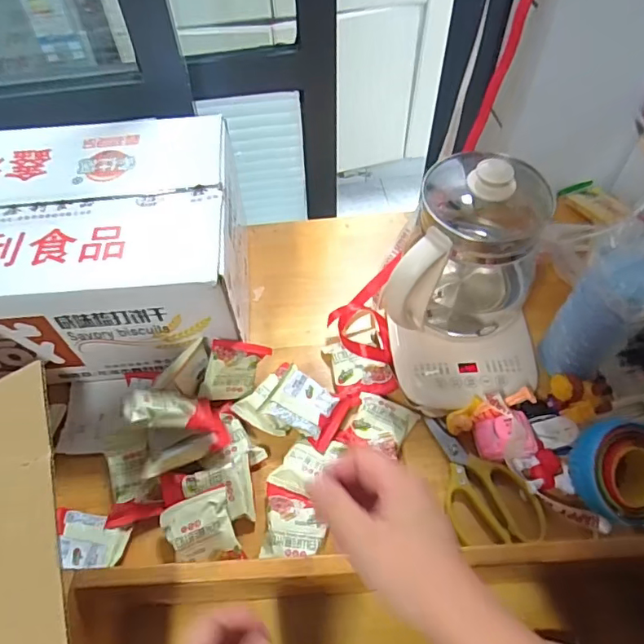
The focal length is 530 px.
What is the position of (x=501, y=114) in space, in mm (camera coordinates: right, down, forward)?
(232, -268, 682)

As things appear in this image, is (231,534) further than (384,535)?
Yes

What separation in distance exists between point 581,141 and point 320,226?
16.29 inches

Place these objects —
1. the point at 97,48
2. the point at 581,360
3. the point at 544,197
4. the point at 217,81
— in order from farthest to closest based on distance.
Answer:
the point at 97,48, the point at 217,81, the point at 581,360, the point at 544,197

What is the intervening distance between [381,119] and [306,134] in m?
0.99

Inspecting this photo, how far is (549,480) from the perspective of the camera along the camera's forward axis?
54.9 centimetres

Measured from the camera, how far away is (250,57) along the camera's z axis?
0.67 meters

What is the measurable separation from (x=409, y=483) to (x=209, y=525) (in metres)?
0.28

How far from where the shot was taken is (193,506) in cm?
52.1

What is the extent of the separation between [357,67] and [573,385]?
1270 millimetres

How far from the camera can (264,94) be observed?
0.73 m

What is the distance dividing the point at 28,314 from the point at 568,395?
1.848 ft

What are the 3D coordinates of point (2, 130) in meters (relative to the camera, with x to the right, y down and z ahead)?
(-0.390, -0.234, 0.644)

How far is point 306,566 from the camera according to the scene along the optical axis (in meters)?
0.40

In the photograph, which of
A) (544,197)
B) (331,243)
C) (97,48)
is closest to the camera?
(544,197)

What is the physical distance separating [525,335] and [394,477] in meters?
0.39

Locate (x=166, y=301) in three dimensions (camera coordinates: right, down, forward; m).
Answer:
(-0.154, -0.021, 0.524)

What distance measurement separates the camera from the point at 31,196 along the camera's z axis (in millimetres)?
575

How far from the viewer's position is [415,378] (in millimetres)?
615

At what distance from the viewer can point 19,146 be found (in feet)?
2.05

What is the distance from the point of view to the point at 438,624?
0.27 m

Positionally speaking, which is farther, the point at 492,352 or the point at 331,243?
the point at 331,243

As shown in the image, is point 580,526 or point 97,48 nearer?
point 580,526
